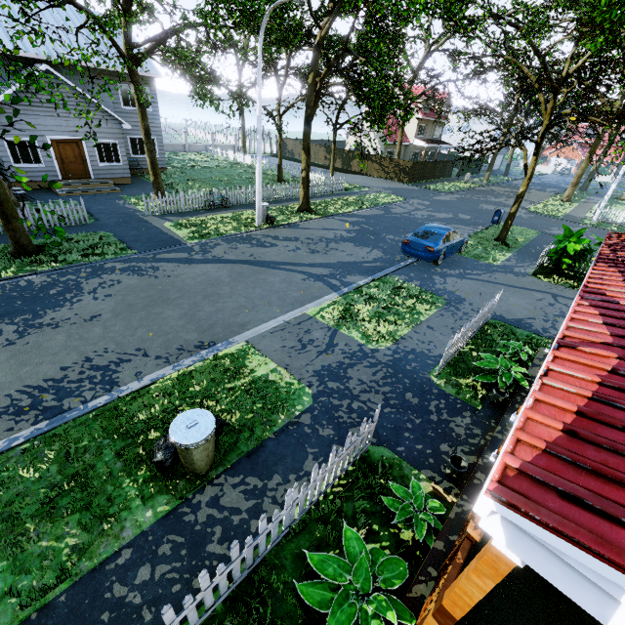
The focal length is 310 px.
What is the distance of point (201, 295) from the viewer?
33.0ft

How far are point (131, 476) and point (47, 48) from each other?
24.7 m

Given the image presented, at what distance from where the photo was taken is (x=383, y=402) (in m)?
6.76

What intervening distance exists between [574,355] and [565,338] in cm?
38

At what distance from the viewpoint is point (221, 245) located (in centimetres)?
1381

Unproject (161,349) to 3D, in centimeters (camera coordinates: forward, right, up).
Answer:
(772, -373, -90)

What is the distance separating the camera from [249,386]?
22.3ft

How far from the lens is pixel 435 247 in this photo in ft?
43.6

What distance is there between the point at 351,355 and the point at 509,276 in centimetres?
981

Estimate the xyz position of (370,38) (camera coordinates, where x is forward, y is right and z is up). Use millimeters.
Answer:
(16609, 3088, 14559)

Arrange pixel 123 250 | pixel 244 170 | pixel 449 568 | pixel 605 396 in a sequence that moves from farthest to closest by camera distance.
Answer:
1. pixel 244 170
2. pixel 123 250
3. pixel 449 568
4. pixel 605 396

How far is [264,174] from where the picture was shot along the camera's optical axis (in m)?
28.9

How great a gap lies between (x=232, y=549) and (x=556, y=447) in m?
3.22

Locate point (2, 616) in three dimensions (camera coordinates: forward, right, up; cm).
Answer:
(352, -350, -343)

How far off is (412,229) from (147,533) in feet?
61.7

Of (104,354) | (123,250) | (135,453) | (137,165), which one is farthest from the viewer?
(137,165)

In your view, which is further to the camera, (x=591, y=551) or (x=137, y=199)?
(x=137, y=199)

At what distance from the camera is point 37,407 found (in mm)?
5988

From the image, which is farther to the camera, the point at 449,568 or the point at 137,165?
the point at 137,165

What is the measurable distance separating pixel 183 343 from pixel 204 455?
3.85 m

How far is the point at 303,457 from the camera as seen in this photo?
18.0ft

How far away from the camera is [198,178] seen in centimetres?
2430

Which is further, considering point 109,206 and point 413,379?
point 109,206
